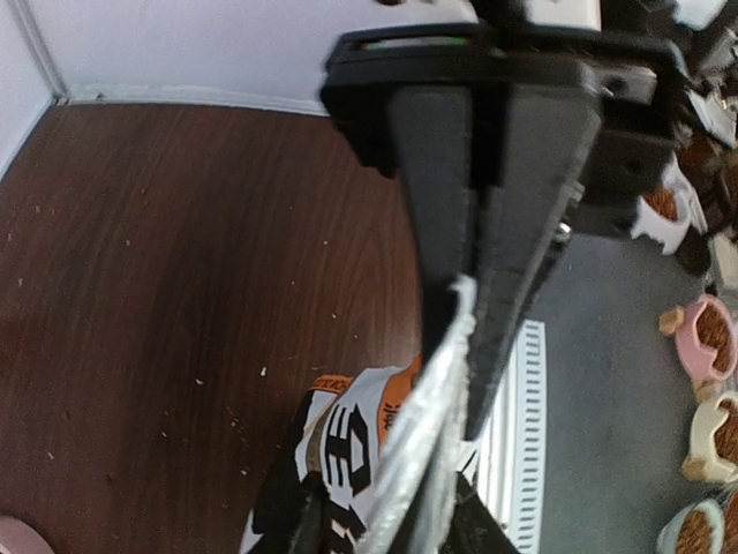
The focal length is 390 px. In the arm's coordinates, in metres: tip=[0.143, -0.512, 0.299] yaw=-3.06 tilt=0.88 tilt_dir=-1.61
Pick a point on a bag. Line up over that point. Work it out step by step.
Bag: pixel (347, 463)
Spot straight below the gripper: (383, 490)
Error right in the picture ≈ -0.005 m
Error up in the picture ≈ 0.006 m
Picture right, in the arm's axes = (cos(yaw), sin(yaw)) = (cos(-3.06), sin(-3.06)) = (-0.997, -0.082)
Picture up, in the arm's axes = (-sin(yaw), cos(yaw)) = (0.082, -0.997)
Move = error right × picture right + error up × picture up = -0.005 × (-0.997, -0.082) + 0.006 × (0.082, -0.997) = (0.005, -0.006) m
Target = tip + move = (0.143, -0.512) + (0.005, -0.006) = (0.148, -0.518) m
Length of the move = √(0.005² + (-0.006)²) = 0.008 m
Lined up to begin with (within 0.02 m)? 0.008 < 0.02, so yes
